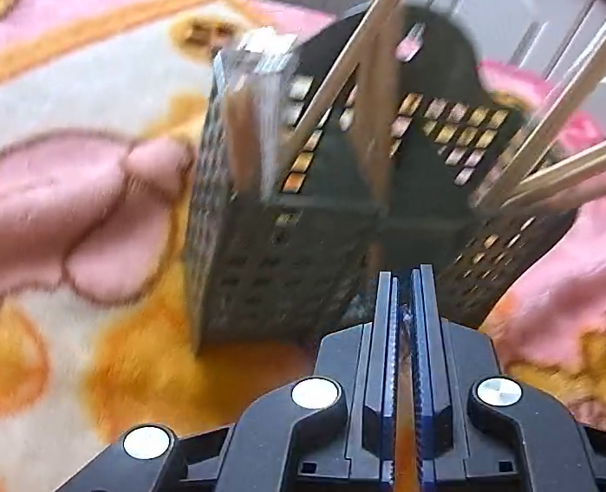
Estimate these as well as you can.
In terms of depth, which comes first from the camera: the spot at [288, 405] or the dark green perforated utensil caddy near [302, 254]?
The spot at [288, 405].

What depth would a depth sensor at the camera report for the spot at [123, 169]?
30.4 cm.

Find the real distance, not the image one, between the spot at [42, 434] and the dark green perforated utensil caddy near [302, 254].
14.3 cm.

